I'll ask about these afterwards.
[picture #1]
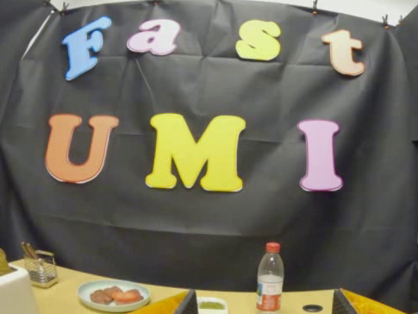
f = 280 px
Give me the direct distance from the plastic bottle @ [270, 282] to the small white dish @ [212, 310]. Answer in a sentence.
The real-world distance between the plastic bottle @ [270, 282] and the small white dish @ [212, 310] is approximately 7.1in.
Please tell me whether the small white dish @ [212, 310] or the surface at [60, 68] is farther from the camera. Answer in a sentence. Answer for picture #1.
Of the pair the small white dish @ [212, 310] and the surface at [60, 68], the one farther out is the surface at [60, 68].
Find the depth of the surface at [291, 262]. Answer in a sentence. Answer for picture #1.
Measured from the camera, the surface at [291, 262] is 36.0in away.
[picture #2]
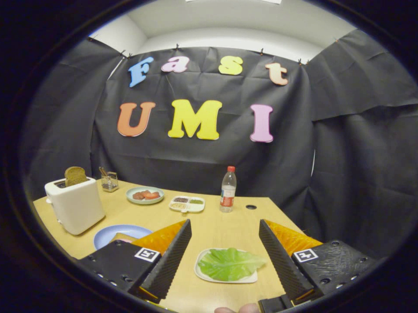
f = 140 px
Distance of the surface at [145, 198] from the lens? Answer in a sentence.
Relative to the camera, the surface at [145, 198] sits at a depth of 24.4in.
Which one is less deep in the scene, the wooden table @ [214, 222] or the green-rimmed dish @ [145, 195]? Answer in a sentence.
In this photo, of the wooden table @ [214, 222] and the green-rimmed dish @ [145, 195], the one closer to the camera is the wooden table.
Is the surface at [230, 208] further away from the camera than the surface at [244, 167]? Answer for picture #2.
No.
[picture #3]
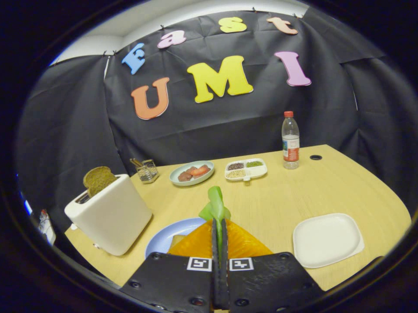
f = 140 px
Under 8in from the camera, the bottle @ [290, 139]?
No.
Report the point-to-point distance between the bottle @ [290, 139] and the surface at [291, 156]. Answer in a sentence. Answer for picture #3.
A straight line from the bottle @ [290, 139] to the surface at [291, 156] would be 2.8in long.
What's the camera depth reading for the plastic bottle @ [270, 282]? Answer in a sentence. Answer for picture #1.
The plastic bottle @ [270, 282] sits 22.3in from the camera.
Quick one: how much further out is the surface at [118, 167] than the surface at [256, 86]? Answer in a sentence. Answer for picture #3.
The difference in camera distance, the surface at [118, 167] minus the surface at [256, 86], is 10.0in.
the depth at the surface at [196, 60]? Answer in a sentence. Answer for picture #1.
The distance from the camera to the surface at [196, 60] is 43.5in.
